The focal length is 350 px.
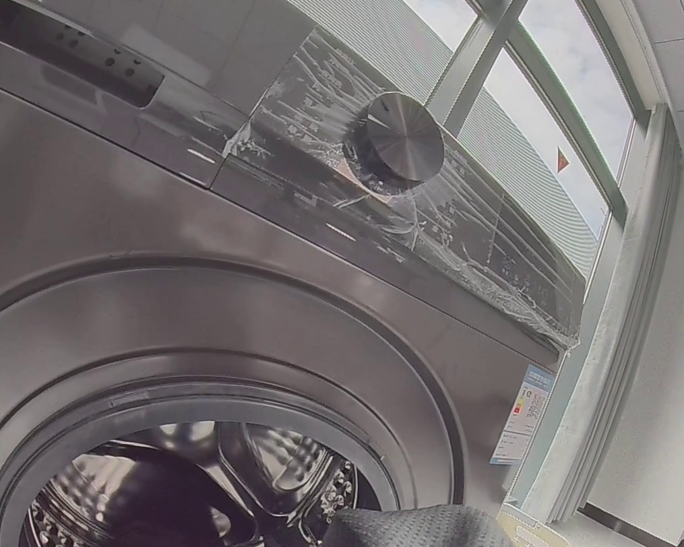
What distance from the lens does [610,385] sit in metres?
1.400

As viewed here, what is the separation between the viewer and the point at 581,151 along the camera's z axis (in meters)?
1.427

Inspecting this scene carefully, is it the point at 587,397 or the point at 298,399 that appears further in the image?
the point at 587,397

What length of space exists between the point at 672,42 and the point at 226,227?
236.7cm

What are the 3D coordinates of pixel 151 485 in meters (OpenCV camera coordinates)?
(-0.272, 0.263, 0.411)

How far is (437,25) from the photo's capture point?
1155mm

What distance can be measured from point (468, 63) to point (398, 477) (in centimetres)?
127.5

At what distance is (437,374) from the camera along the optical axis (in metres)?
0.256

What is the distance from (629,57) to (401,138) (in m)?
2.366

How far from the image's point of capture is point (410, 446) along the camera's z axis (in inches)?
10.10

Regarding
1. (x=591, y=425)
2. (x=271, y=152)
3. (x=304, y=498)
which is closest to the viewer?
(x=271, y=152)

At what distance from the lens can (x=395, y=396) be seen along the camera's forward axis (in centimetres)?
24.6

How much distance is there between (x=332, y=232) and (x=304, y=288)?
0.036 m

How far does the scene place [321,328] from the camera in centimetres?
21.9

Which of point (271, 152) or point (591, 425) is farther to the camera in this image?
point (591, 425)

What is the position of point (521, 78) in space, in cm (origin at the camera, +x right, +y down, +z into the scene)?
(67.4, -83.4, 124.4)

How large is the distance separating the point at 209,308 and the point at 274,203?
0.065 m

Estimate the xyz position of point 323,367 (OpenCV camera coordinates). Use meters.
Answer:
(-0.013, 0.059, 0.224)

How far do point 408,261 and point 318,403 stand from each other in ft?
0.359

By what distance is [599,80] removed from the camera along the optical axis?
4.907ft

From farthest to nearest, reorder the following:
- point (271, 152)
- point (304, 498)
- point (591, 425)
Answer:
point (591, 425)
point (304, 498)
point (271, 152)

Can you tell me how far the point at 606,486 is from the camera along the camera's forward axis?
4.713 ft

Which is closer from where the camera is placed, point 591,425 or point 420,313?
point 420,313
